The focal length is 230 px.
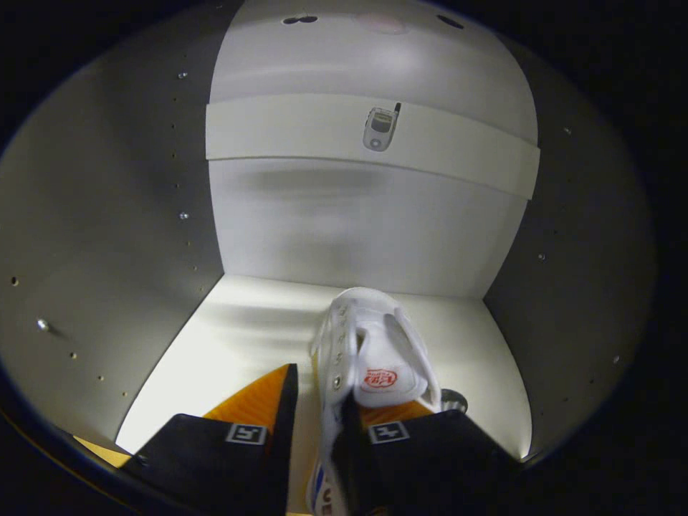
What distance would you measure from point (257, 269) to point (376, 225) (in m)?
0.14

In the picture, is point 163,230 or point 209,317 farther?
point 209,317

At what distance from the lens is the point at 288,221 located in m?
0.22

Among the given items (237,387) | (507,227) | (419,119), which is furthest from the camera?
(507,227)

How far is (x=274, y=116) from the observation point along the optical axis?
162 mm

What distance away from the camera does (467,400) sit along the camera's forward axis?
0.14 m

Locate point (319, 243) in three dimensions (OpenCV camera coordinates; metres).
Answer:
(-0.024, -0.017, 0.232)

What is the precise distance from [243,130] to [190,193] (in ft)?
0.27

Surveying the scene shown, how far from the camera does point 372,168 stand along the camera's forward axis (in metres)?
0.19

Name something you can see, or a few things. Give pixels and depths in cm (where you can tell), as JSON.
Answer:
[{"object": "cabinet floor", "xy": [243, 336], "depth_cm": 17.8}, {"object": "open shoe cabinet", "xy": [92, 272]}, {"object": "white canvas shoe", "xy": [368, 344]}]

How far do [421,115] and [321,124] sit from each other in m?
0.09

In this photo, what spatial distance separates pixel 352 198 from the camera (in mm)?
204

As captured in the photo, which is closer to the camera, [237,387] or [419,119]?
[237,387]

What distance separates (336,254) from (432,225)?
10.2cm

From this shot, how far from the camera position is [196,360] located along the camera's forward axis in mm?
143

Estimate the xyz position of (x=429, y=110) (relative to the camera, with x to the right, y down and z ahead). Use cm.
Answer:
(7.8, -14.6, 15.3)

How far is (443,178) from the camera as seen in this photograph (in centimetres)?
18.9

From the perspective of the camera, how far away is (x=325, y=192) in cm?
20.2
